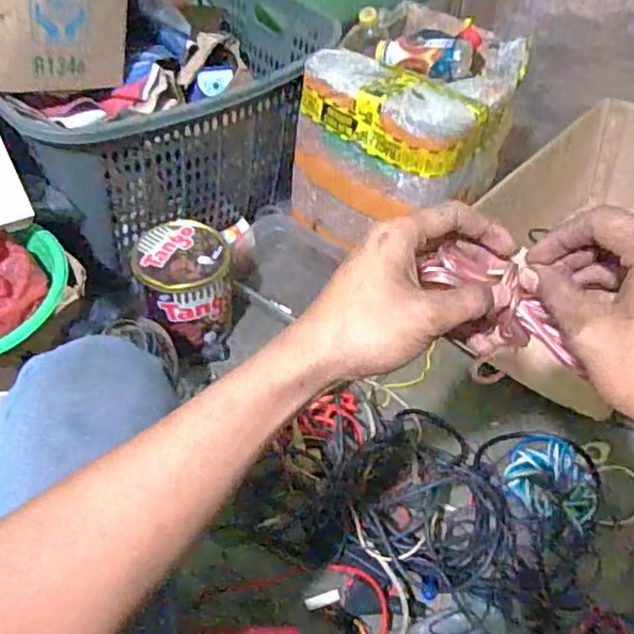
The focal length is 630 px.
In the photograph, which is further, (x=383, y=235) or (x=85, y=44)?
(x=85, y=44)

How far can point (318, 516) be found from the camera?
803 mm

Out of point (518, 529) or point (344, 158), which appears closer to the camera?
point (518, 529)

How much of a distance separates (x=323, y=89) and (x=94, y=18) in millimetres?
319

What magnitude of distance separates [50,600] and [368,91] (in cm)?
79.8

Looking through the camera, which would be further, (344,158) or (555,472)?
(344,158)

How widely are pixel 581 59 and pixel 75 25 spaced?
1421 millimetres

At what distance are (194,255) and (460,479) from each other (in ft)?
1.630

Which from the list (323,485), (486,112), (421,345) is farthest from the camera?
(486,112)

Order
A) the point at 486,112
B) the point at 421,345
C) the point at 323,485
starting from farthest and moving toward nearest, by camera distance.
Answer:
1. the point at 486,112
2. the point at 323,485
3. the point at 421,345

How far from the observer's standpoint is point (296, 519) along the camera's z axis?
80.6 centimetres

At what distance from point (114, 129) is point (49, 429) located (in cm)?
63.5

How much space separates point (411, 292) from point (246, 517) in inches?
21.83

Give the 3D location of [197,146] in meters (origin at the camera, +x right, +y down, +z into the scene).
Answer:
(-0.184, -0.252, 0.981)

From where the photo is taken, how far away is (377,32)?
41.70 inches

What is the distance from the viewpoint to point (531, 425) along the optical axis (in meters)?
0.954

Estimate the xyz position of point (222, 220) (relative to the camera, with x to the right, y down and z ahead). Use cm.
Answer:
(-16.6, -15.9, 110.0)

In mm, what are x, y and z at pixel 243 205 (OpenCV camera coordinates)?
(-130, -186, 1115)

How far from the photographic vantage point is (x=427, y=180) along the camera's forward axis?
3.035 ft

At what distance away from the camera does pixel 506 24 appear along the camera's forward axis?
1.800 metres

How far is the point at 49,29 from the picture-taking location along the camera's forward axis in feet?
2.720

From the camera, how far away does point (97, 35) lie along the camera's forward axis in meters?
0.866

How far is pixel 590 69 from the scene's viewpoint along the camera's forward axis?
5.459 feet
